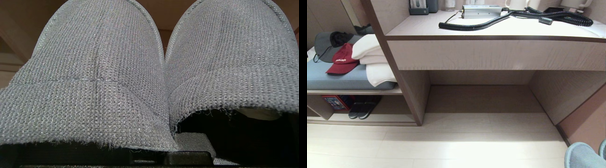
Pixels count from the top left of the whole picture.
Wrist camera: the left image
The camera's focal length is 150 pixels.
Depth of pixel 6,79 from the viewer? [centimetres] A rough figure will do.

It's 80 cm away.

